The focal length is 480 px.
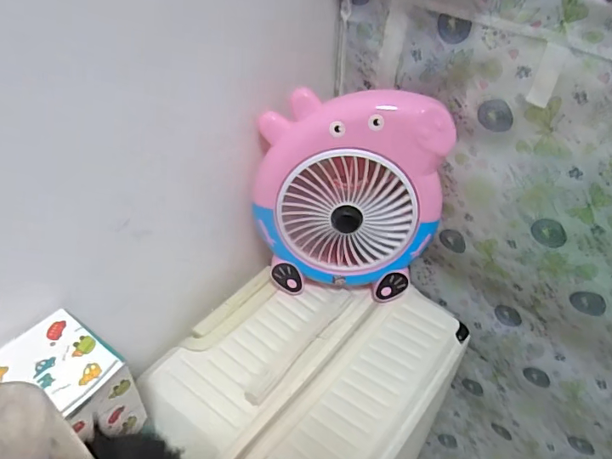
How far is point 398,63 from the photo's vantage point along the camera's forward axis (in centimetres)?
62.3

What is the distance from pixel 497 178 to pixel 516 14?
0.200 meters

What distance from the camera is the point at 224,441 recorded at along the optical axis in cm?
55.5

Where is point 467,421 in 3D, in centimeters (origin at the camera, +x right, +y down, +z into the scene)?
(34.3, 40.5, 100.3)

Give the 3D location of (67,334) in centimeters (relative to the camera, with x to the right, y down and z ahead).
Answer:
(-23.4, 10.3, 49.0)

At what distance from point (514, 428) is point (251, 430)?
23.46 inches

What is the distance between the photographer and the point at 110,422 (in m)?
0.495

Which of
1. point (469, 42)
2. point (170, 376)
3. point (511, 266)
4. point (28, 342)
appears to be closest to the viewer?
point (28, 342)

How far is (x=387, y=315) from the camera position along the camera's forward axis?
0.702 meters

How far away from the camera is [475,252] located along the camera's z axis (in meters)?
0.712

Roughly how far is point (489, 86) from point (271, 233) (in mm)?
334

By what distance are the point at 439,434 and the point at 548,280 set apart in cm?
56.8

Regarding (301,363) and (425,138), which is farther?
(301,363)

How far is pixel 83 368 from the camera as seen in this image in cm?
47.2

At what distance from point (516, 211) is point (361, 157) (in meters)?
0.219

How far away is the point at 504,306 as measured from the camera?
30.50 inches

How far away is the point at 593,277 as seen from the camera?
59.5 cm

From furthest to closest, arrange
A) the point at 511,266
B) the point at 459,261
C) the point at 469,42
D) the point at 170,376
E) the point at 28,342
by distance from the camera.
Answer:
the point at 459,261 > the point at 511,266 > the point at 170,376 > the point at 469,42 > the point at 28,342

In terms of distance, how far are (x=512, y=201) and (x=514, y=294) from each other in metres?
0.173

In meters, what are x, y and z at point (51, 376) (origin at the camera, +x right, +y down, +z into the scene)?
(-0.236, 0.137, 0.464)

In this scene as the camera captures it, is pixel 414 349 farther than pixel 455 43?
Yes

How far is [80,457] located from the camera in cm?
17.3
